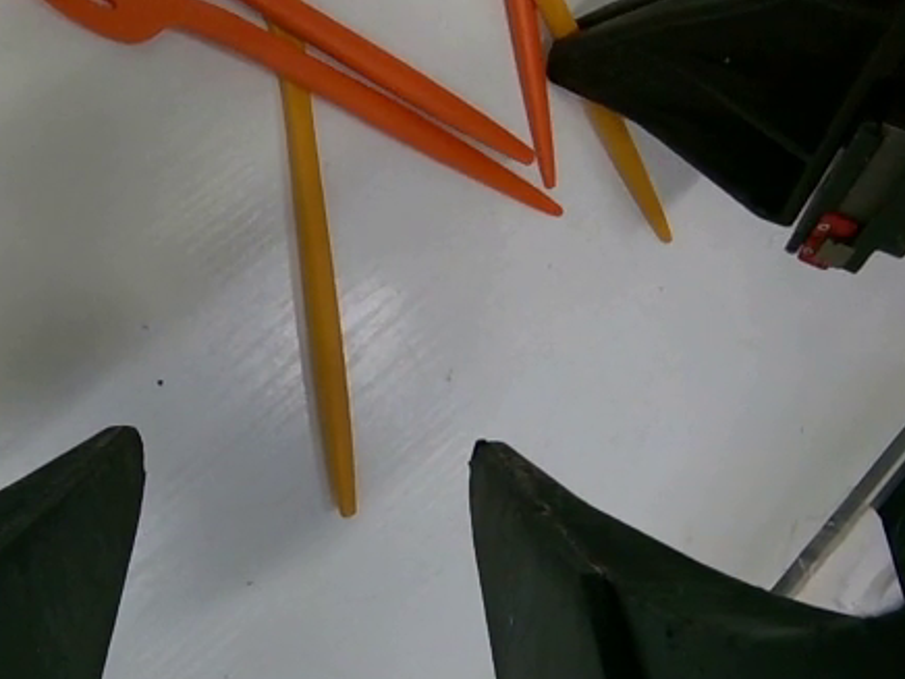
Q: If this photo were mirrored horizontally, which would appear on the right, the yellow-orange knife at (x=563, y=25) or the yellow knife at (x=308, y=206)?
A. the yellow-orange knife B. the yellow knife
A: B
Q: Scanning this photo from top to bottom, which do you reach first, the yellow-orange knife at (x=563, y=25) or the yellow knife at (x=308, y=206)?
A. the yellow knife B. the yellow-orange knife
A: B
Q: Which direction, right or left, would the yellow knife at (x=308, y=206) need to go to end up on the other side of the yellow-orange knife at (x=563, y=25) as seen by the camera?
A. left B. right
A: B
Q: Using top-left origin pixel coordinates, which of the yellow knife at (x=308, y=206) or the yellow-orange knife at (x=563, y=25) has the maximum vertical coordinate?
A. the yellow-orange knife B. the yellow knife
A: B
